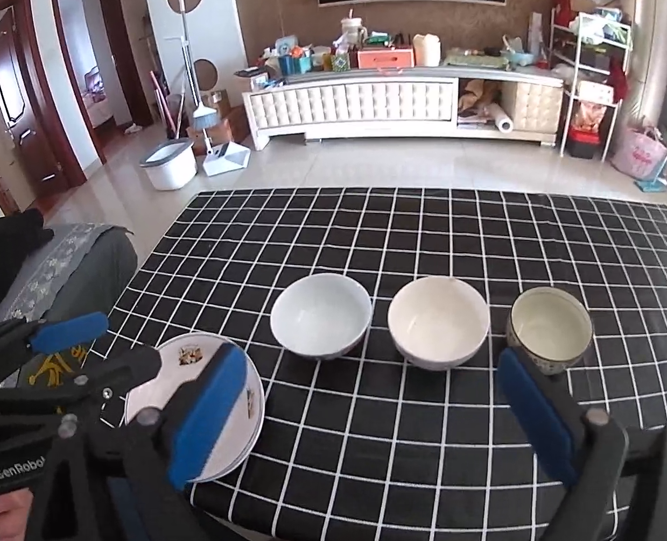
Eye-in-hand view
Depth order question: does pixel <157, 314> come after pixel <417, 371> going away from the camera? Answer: yep
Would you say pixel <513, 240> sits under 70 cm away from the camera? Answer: yep
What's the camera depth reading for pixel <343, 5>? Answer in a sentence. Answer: From the viewpoint of this photo, pixel <343, 5> is 137.8 cm away.
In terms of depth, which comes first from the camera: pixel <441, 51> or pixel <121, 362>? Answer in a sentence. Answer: Between pixel <441, 51> and pixel <121, 362>, the one more in the foreground is pixel <121, 362>.
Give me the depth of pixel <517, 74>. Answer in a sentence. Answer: From where the picture was taken, pixel <517, 74> is about 120.3 cm away.
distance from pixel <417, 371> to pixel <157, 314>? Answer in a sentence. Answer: The direct distance between pixel <417, 371> and pixel <157, 314> works out to 39.7 cm.
